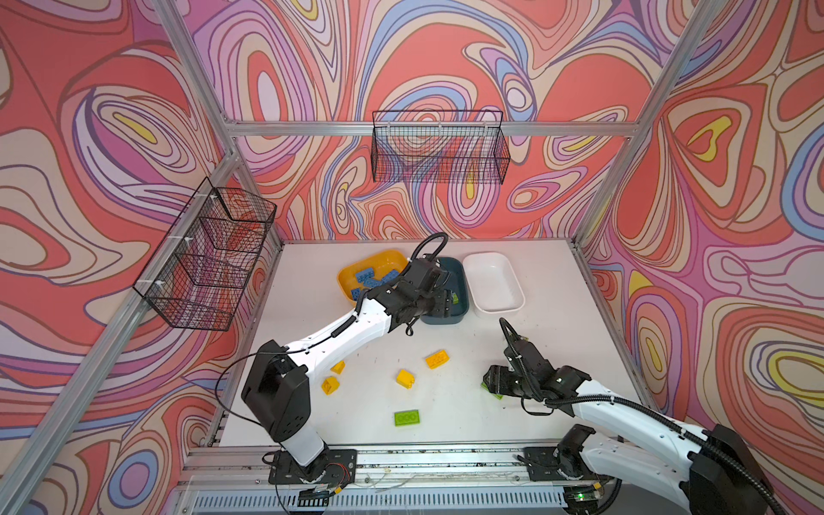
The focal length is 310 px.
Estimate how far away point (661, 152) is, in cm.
86.8
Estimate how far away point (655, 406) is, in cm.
88.6
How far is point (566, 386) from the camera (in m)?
0.592
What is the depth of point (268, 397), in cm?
45.8
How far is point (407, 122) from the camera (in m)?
0.930
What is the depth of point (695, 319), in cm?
74.7
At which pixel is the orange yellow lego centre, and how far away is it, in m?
(434, 361), 0.916 m
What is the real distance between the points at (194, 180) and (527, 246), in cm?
112.5
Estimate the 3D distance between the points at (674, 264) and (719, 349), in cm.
22.6
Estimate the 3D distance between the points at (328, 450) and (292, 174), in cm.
84.5
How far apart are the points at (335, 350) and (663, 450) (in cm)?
50.6
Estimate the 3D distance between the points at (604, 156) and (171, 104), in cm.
122.8
